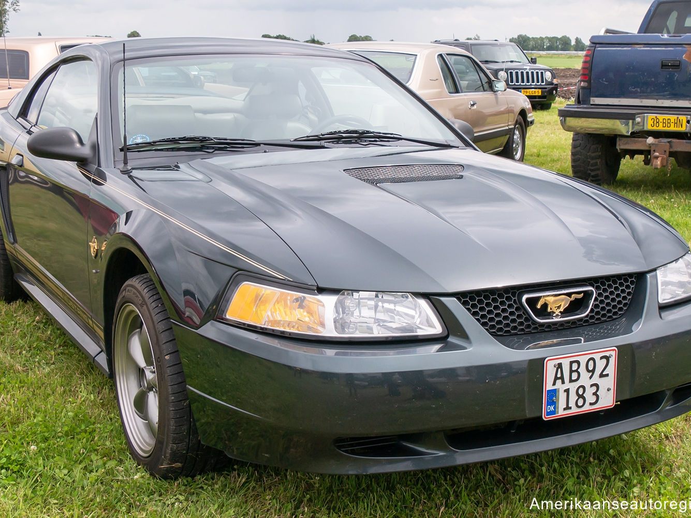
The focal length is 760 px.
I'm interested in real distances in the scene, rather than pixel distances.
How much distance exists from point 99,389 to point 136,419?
61 centimetres

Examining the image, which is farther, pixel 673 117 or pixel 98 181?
pixel 673 117

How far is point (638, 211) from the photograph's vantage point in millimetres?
2587

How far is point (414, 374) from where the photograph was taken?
185 centimetres

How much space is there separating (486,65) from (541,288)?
16.3m

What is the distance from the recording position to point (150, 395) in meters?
2.50

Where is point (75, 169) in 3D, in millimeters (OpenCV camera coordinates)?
(-1045, -344, 2968)

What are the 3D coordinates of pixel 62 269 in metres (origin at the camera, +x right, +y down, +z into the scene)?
(-1.17, 0.04, 3.17)

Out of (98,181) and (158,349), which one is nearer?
(158,349)

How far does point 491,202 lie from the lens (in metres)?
2.43

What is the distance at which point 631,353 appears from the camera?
2041 millimetres

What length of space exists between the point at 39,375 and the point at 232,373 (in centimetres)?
165

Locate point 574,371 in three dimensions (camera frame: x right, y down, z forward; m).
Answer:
(0.59, 0.29, 1.97)

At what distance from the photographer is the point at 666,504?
2264 mm

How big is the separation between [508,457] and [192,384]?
870 mm

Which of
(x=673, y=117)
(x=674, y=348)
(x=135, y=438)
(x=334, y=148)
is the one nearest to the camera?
(x=674, y=348)

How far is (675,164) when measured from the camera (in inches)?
350

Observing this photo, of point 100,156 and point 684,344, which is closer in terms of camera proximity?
point 684,344

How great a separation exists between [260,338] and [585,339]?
85 cm

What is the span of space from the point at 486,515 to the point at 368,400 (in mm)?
678

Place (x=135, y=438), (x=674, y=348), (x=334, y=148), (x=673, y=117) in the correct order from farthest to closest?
1. (x=673, y=117)
2. (x=334, y=148)
3. (x=135, y=438)
4. (x=674, y=348)

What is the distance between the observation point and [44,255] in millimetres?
3406

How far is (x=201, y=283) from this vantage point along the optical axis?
6.81ft
